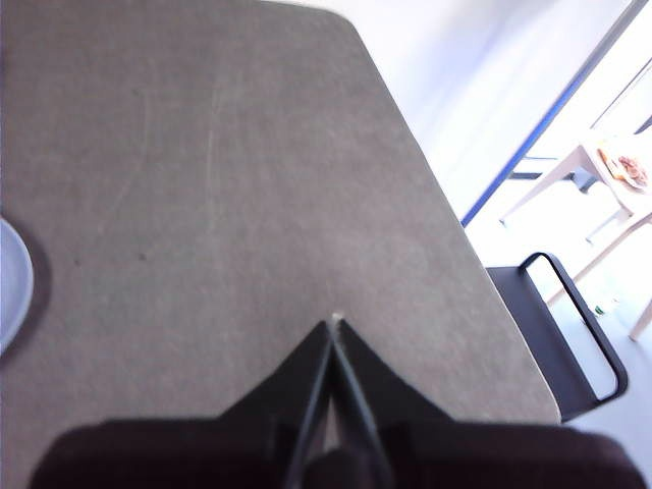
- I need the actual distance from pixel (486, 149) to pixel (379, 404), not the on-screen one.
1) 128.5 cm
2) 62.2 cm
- 1
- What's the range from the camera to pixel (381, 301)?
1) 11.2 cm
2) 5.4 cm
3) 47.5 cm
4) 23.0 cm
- 3
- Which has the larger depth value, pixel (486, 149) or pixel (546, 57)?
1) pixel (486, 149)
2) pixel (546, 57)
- 1
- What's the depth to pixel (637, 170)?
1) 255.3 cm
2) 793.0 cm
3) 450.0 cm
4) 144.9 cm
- 4
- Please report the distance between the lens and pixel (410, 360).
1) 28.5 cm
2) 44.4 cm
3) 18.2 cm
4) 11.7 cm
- 2
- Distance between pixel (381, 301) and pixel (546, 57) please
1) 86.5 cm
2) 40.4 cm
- 1
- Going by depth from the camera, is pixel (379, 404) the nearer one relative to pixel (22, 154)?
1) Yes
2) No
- 1
